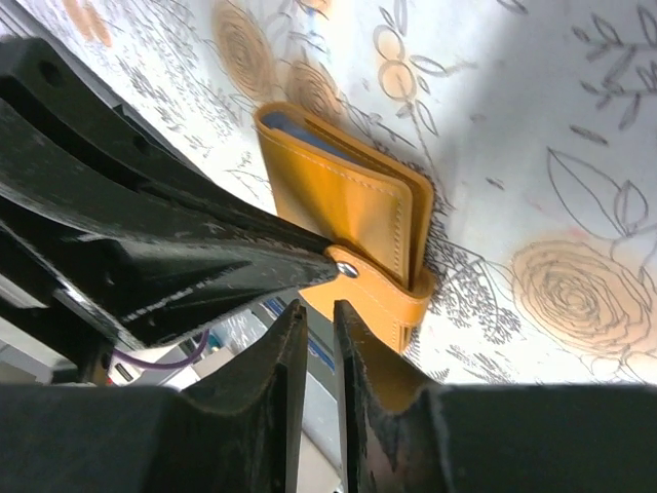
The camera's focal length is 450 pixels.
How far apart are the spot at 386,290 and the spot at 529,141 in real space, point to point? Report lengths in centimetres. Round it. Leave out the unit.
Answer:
8
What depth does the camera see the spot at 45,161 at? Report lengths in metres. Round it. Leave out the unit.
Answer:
0.11
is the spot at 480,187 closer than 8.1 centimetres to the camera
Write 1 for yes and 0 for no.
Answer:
0
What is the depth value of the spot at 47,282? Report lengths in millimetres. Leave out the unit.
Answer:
127
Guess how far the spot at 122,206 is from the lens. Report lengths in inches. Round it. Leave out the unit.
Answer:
5
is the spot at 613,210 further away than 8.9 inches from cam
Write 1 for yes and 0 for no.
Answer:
0
